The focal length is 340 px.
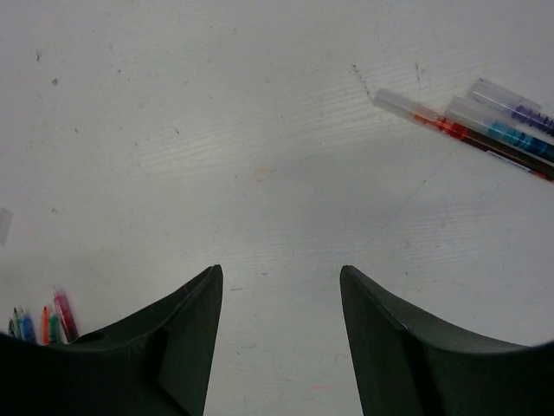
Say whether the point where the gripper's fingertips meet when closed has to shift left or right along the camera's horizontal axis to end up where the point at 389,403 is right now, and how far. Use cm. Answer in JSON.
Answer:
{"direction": "right", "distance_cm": 2.6}

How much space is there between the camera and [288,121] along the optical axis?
264mm

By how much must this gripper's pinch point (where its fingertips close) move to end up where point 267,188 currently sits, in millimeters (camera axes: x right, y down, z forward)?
(-12, -38, 131)

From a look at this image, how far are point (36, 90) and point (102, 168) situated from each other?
9.7 cm

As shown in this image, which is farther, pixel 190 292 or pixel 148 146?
pixel 148 146

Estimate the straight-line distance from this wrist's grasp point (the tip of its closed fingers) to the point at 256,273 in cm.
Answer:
15.7

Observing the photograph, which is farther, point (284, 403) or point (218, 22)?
point (284, 403)

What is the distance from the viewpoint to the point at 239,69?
0.265 meters

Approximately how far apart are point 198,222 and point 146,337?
0.783ft

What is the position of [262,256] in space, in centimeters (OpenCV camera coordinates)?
(-1.8, 3.8, 29.5)

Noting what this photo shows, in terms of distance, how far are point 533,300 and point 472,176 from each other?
10.3cm

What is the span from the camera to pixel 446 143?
9.40 inches

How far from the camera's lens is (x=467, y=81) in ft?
0.745

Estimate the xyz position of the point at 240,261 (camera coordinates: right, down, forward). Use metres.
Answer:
(-0.039, 0.042, 0.302)

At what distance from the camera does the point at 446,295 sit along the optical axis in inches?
10.33

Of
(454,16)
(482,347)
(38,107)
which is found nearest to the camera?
(482,347)

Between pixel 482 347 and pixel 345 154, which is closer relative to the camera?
pixel 482 347

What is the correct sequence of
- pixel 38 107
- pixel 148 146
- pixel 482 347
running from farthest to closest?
pixel 38 107, pixel 148 146, pixel 482 347

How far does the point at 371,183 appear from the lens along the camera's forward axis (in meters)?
0.258

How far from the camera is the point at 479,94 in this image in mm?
226

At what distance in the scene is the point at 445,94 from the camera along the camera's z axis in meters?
0.232

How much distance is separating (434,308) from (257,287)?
5.80 inches

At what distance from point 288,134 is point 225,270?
0.133 meters

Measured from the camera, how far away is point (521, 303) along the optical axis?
0.250 meters

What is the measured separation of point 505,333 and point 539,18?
0.218 metres

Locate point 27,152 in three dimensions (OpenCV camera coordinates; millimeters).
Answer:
(-257, -61, 337)

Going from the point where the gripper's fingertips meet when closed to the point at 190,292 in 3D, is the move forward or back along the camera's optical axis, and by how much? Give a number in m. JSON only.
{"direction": "back", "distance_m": 0.044}
